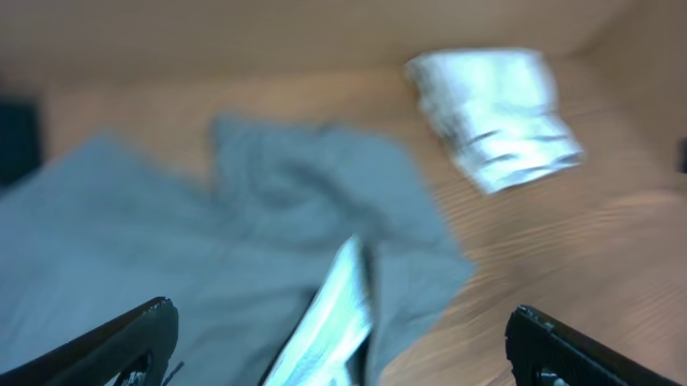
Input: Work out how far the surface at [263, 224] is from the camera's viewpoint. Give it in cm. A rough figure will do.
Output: I'd say 46 centimetres.
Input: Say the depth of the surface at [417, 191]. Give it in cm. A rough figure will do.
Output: Its depth is about 55 centimetres.
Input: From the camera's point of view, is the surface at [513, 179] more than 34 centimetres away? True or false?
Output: True.
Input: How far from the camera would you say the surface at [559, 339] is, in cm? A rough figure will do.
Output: 7 centimetres.
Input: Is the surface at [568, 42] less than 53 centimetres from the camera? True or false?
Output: False.
